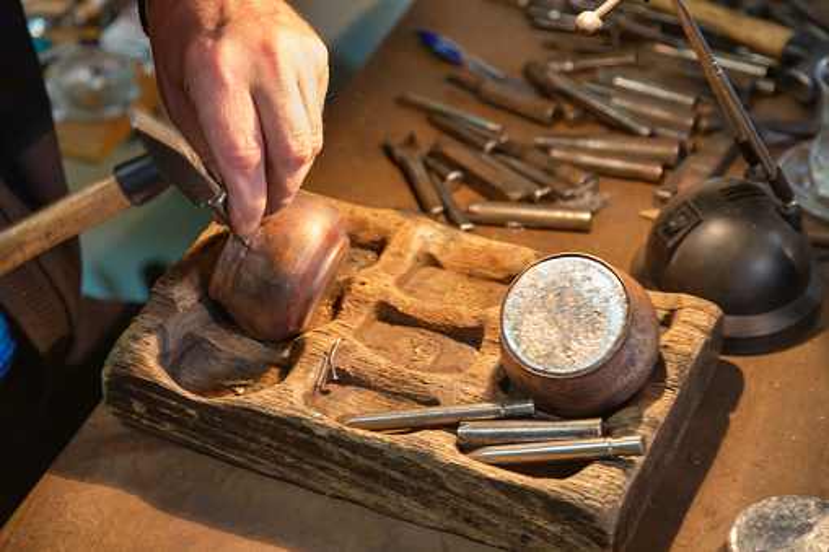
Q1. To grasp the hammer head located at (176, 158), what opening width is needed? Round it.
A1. Approximately 2 cm.

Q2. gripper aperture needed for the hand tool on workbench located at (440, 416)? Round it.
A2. 1 cm

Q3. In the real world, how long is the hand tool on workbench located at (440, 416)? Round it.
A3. Around 11 cm long.

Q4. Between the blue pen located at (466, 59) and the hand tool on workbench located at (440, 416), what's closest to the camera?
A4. The hand tool on workbench, it seems.

